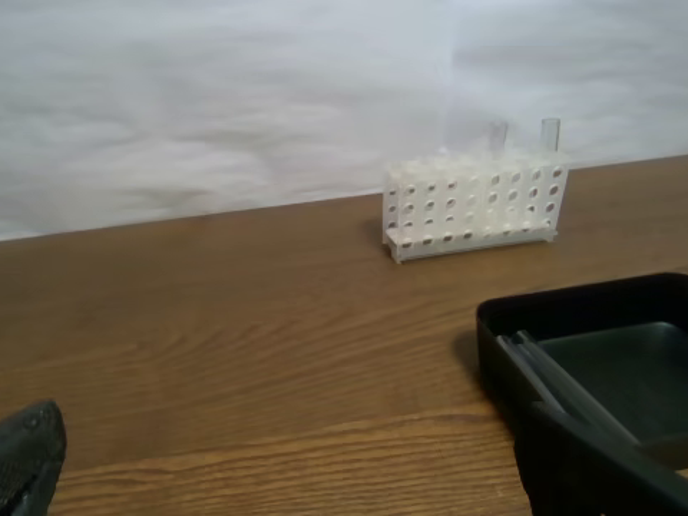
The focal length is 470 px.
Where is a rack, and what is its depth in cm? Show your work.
Location: (472, 208)
Edges: (383, 202), (566, 176)
Apparent span = √((566 - 383)² + (202 - 176)²) = 185 px
Actual span ≈ 18.4 cm
Distance = focal length × actual span / apparent span = 470 × 18.4 / 185 = 46.7 cm
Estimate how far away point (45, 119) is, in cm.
54.4
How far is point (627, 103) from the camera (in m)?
0.633
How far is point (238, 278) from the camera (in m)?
0.482
